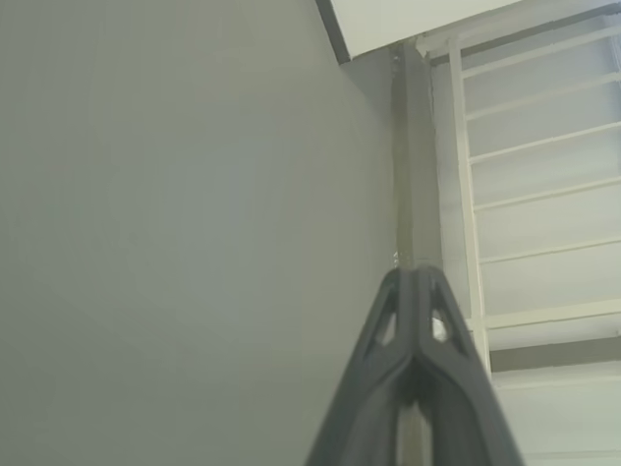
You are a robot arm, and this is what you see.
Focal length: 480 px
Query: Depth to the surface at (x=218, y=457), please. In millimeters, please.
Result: Estimated at 788mm.
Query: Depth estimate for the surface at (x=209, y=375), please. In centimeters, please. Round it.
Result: The camera is 81cm from the surface at (x=209, y=375).
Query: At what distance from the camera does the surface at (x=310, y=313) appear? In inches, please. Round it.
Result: Somewhere near 40in.
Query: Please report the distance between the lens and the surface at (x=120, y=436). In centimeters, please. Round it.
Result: I'd say 68cm.
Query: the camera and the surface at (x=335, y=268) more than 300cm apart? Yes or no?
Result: No.
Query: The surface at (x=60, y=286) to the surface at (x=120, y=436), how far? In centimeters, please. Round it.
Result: Just about 20cm.
